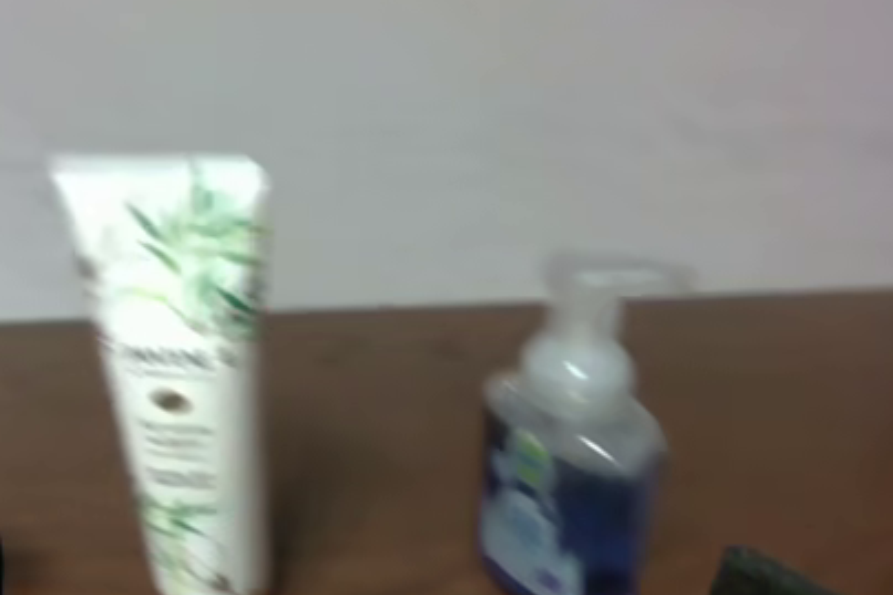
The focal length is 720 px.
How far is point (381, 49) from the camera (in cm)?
54.7
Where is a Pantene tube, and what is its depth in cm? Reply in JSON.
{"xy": [164, 211], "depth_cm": 24.4}
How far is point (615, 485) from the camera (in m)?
0.275
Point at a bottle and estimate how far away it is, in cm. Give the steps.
Pixel: (575, 450)
Endpoints: (484, 436), (662, 457)
Apparent size = √((662 - 484)² + (457 - 436)²) = 179 px
Real size ≈ 7.5 cm
Distance from the camera = focal length · real size / apparent size = 720 · 7.5 / 179 = 30.2 cm
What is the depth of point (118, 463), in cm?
43.7
